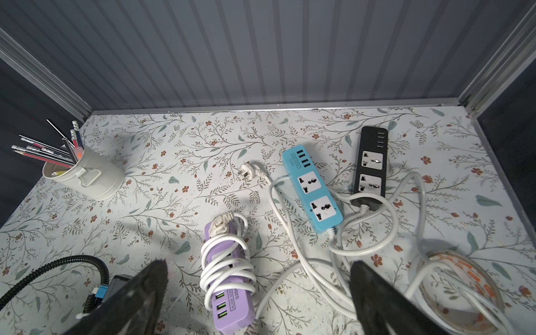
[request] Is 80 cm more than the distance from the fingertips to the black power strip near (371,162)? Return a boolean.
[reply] true
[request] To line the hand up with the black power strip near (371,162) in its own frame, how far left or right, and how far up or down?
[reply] 20.8 cm right and 6.7 cm down
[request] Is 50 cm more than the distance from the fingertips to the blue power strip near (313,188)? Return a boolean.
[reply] true
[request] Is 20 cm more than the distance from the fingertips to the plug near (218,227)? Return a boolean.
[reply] false
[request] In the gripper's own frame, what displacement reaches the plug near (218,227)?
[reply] 7.1 cm left, 14.3 cm down and 17.5 cm forward
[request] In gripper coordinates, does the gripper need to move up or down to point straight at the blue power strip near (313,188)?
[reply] down
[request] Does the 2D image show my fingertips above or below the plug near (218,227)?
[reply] below
